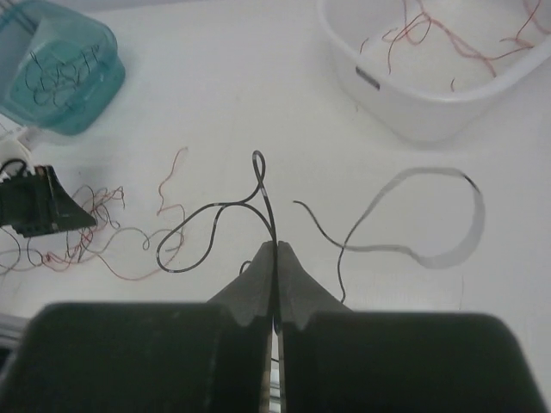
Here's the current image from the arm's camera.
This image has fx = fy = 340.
From the camera, how far is the point at (x=41, y=208), in centimetres?

46.0 cm.

From the camera, how far is the point at (x=495, y=61), in centimetres?

54.9 cm.

From the camera, how far is the point at (x=216, y=37), in centimetres?

70.3 cm.

From the camera, how far is the point at (x=414, y=224), in centimetres?

48.8 cm.

From the camera, how far is the point at (x=15, y=248), in centimetres?

61.8 cm.

From the camera, how far is the point at (x=425, y=40), in centimetres?

58.8 cm.

Estimate the real-world distance between the point at (x=359, y=135) and the point at (x=216, y=37). Use centimetres.

38.7 cm.

Could you estimate how far the point at (x=359, y=135) is from the camera, in centimetres?

55.5 cm.

